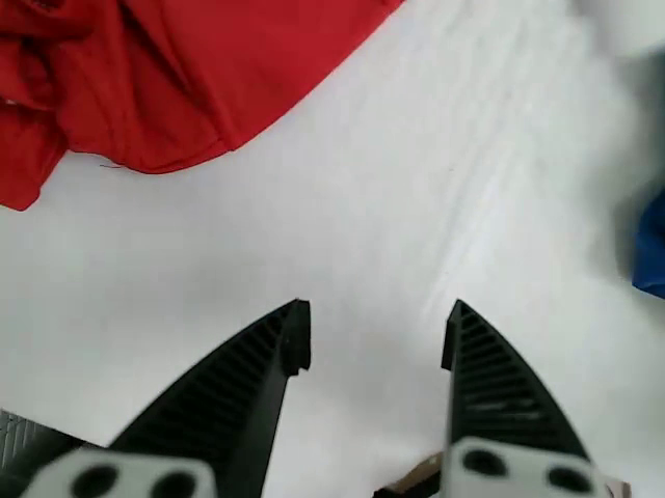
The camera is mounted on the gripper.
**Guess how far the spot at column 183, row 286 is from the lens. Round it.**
Around 9 in.

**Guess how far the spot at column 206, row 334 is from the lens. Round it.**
Around 9 in.

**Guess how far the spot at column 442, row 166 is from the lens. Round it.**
Around 8 in.

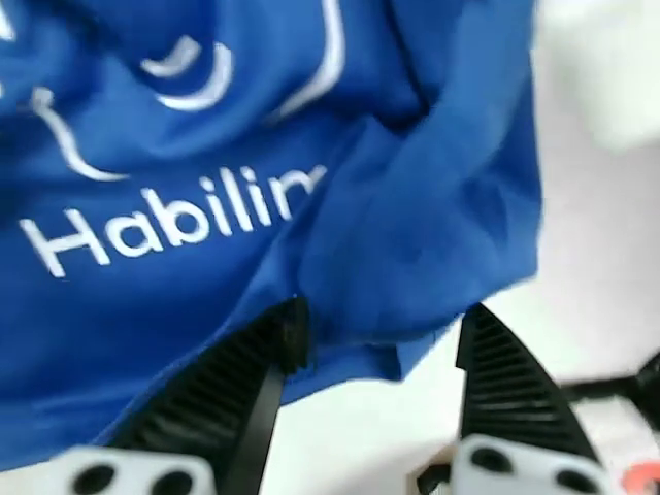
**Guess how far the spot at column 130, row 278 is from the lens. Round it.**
Around 5 in.

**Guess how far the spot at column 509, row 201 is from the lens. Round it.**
Around 5 in.

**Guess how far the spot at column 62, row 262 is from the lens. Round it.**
Around 5 in.

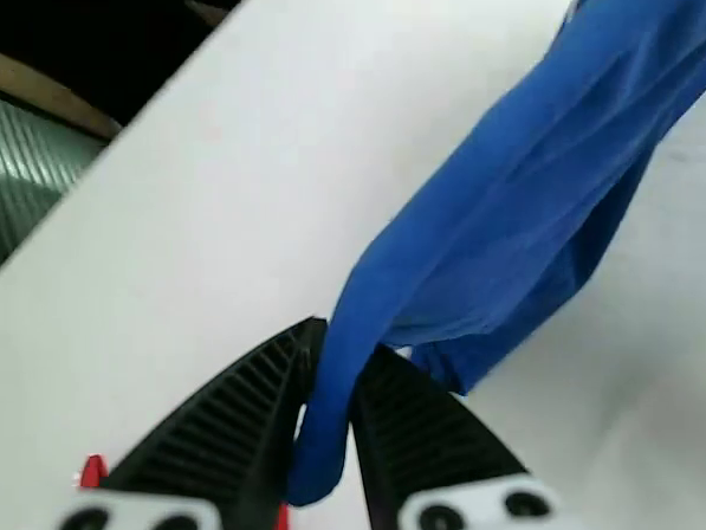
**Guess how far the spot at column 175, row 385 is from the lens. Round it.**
Around 16 in.

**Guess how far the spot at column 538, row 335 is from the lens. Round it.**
Around 12 in.

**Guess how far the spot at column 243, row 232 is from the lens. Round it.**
Around 16 in.

